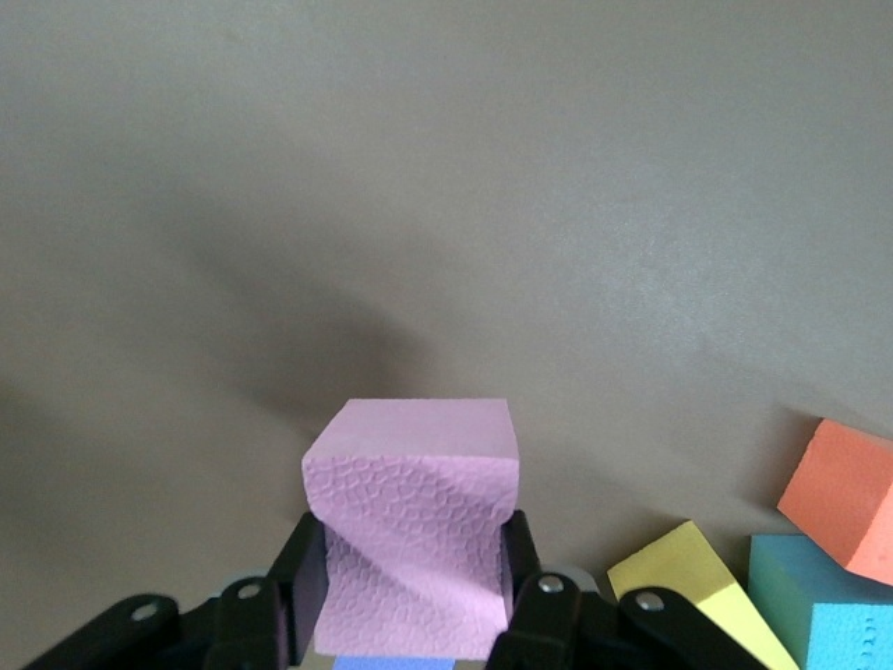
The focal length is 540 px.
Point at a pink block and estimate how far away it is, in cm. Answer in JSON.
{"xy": [410, 480], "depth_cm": 14.1}
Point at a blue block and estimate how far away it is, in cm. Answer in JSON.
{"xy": [829, 613], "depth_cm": 25.5}
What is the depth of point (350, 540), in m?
0.14
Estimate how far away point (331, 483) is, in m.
0.14
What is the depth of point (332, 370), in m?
0.31
